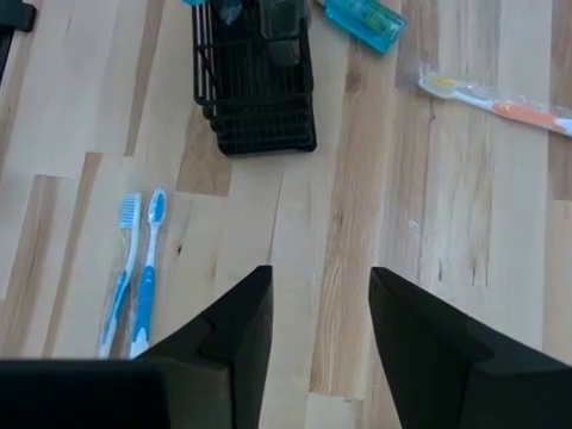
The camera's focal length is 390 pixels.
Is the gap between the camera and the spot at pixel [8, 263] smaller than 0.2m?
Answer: No.
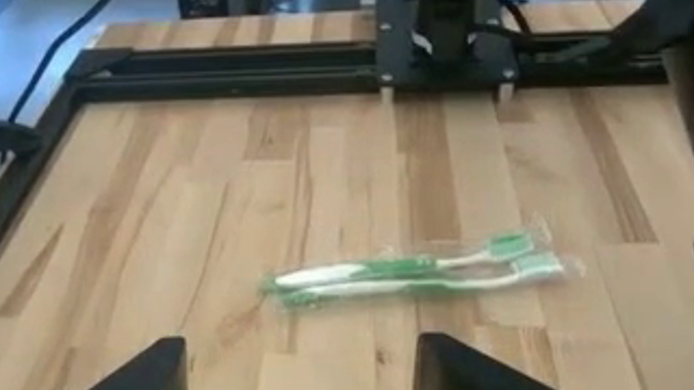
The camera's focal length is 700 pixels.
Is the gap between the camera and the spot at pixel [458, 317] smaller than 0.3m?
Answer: No.
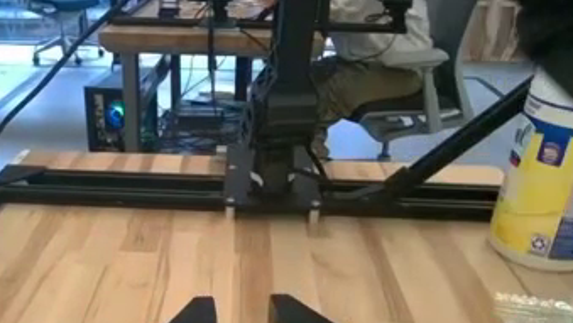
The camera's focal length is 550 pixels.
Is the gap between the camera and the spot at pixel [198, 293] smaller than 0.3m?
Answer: No.
